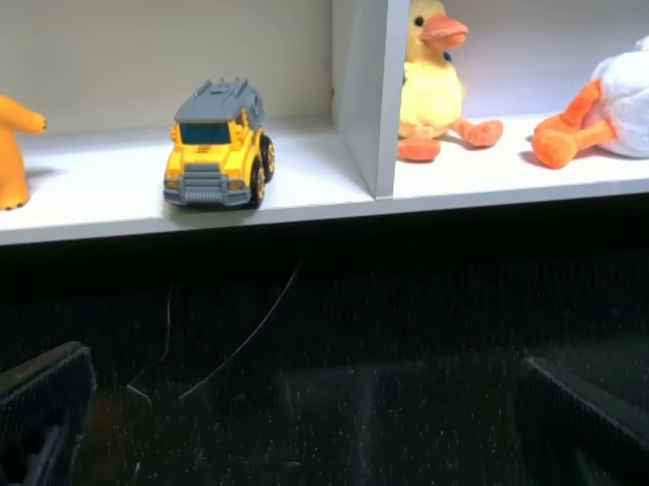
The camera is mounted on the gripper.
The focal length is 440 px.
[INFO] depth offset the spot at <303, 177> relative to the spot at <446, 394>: 54mm
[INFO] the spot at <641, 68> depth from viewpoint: 330mm
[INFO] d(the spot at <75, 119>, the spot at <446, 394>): 427mm
